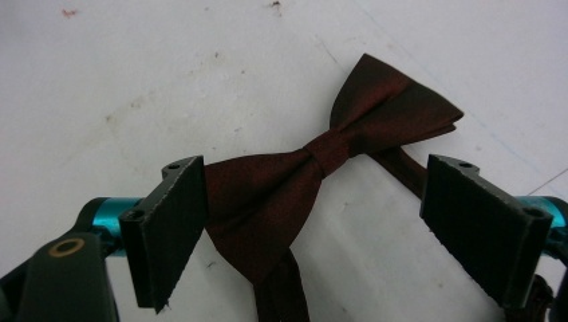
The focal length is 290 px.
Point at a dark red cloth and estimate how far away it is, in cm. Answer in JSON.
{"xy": [389, 113], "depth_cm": 11.4}
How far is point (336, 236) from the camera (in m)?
0.130
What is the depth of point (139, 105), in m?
0.162
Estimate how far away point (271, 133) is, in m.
0.150
